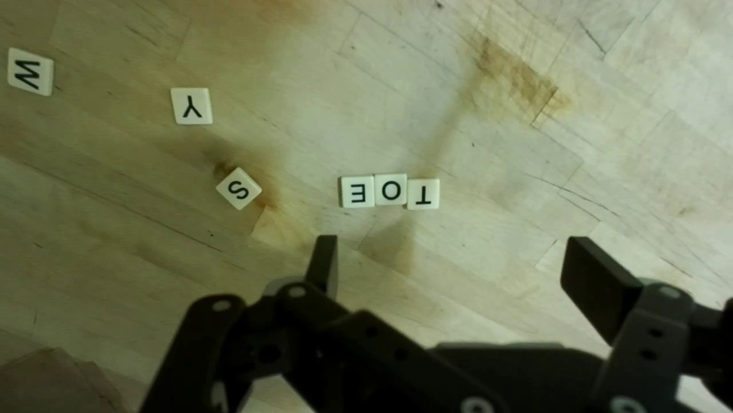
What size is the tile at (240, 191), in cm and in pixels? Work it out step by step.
Physical size: about 1.9 cm
Edges: (227, 176), (250, 201)
Size in the image = sqrt((250 - 227)^2 + (201 - 176)^2) = 34 px
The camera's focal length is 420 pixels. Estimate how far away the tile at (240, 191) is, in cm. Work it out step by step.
Distance = focal length * physical size / size in the image = 420 * 1.9 / 34 = 23.5 cm
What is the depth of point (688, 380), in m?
0.314
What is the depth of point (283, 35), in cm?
21.0
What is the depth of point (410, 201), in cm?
24.4
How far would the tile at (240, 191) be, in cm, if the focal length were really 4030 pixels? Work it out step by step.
Distance = focal length * physical size / size in the image = 4030 * 1.9 / 34 = 225.2 cm
